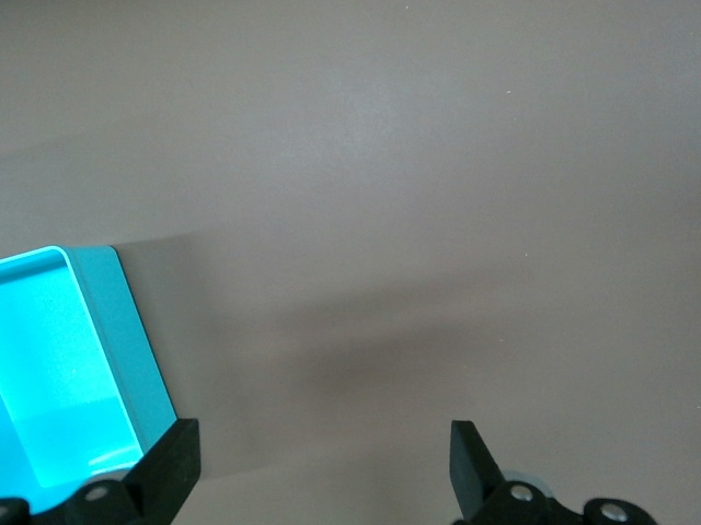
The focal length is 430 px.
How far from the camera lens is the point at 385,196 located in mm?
516

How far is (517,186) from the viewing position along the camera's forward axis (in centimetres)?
51.1

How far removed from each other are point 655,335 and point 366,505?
45.1 cm

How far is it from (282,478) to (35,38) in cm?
63.2

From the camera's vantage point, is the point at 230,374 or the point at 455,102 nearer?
the point at 455,102

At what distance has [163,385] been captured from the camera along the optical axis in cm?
56.4

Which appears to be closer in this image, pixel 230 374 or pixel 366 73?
pixel 366 73

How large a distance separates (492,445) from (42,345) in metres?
0.620

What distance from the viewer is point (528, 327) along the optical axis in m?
0.544

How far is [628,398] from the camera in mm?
559

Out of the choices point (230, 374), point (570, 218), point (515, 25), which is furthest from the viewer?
point (230, 374)

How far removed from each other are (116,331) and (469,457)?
0.477 m

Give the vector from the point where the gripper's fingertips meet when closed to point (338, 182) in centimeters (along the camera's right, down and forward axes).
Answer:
(-0.8, -16.5, 35.0)

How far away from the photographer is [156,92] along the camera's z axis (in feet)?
1.636

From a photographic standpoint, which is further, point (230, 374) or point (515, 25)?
point (230, 374)

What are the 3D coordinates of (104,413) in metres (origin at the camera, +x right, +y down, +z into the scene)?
(-0.343, 0.202, 0.578)

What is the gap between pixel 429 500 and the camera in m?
0.594

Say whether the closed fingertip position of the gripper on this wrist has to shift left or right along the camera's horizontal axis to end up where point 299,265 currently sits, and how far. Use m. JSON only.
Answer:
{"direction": "left", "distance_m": 0.058}

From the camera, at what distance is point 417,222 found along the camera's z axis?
0.521m

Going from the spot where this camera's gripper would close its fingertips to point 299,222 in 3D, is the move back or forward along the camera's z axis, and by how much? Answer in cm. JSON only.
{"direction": "forward", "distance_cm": 36.0}

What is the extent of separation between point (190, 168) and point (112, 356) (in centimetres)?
23.3

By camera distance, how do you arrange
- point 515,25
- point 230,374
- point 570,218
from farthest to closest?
point 230,374 > point 570,218 > point 515,25

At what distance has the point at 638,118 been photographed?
49.3 cm

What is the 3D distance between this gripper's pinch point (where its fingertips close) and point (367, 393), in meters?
0.416

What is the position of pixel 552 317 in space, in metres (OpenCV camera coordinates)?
(0.254, 0.065, 0.540)

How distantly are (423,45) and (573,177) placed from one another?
0.237m

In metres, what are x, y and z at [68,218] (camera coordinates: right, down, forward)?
(-0.359, -0.062, 0.529)
